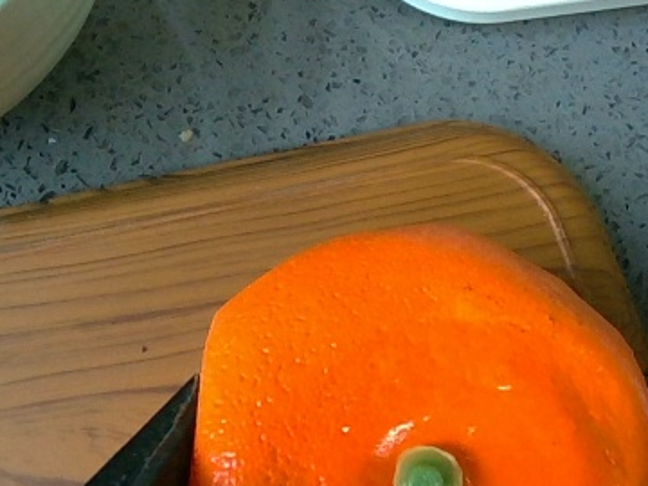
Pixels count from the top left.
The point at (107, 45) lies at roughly 173mm from the camera.
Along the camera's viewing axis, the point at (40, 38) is 129mm out.
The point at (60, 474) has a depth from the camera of 128mm.
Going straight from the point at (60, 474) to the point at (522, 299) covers 90mm.
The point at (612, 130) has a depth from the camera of 168mm.
